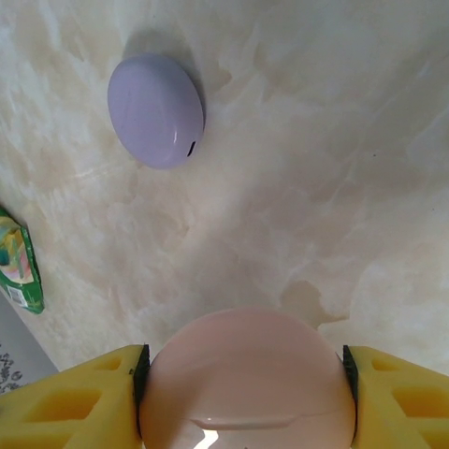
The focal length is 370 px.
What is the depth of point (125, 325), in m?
0.314
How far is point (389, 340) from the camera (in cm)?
15.0
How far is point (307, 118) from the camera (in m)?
0.131
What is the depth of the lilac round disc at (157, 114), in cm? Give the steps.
Real size ≈ 4.6 cm
Edges: (134, 57), (177, 165)
Size in the image = √((177 − 134)² + (165 − 57)²) = 116 px
Depth = focal length × real size ÷ size in the image = 370 × 4.6 ÷ 116 = 14.7 cm
